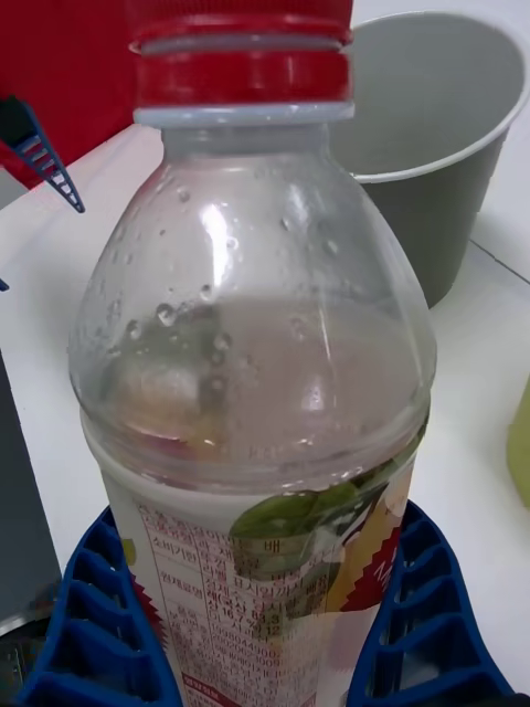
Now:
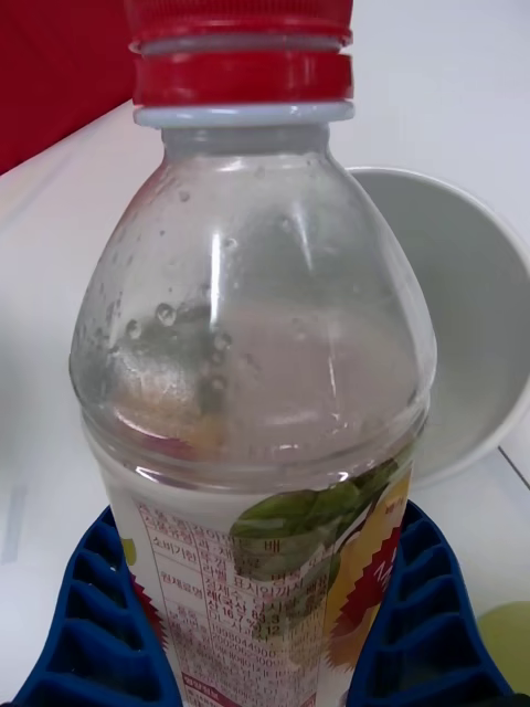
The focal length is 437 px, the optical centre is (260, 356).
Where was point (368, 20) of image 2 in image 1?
[361, 14]
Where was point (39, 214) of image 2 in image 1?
[103, 184]
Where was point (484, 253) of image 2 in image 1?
[477, 56]
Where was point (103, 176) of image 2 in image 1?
[155, 150]
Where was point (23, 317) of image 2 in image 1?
[96, 254]
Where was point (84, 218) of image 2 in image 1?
[142, 180]
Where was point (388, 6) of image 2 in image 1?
[376, 3]
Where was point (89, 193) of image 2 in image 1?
[145, 163]
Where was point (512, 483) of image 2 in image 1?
out of view
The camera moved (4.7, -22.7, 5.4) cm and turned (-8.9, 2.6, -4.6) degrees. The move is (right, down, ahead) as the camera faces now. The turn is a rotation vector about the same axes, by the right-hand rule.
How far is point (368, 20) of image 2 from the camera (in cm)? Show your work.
Match in image 1: (361, 14)
Lens distortion: too large to triangulate
Estimated depth ≈ 63.4 cm
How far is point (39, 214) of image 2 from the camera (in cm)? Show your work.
Match in image 1: (103, 184)
Lens distortion: small
With the camera's turn undone = (103, 184) rotated by (8.9, -2.6, 4.6) degrees = (85, 81)
Shift in y = 81 − 214 = -133 px
Pixels from centre = 81 − 356 = -275 px
Depth = (focal length × move down − pixels from centre × move ahead) ÷ shift = (437 × (-22.7) − (-275) × 5.4) ÷ (-133) = (-9919.9 − (-1485)) ÷ (-133) = -8434.9 ÷ (-133) = 63.4 cm
